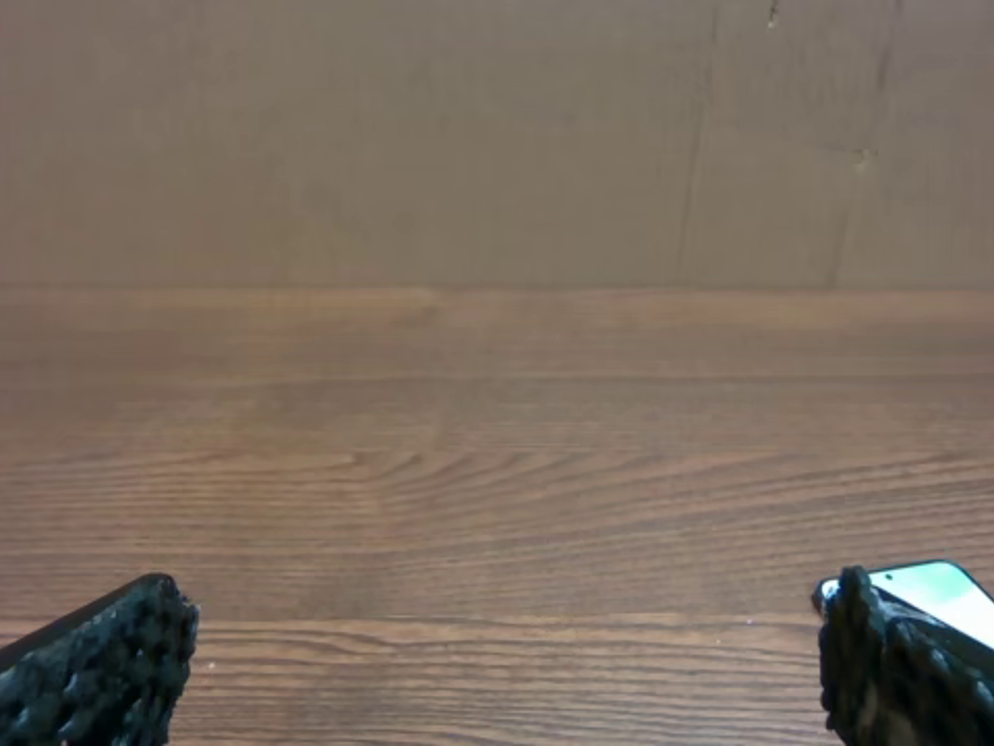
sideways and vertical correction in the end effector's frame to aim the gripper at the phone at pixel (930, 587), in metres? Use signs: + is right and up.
0.193, -0.152

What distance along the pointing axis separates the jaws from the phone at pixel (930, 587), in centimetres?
16.3

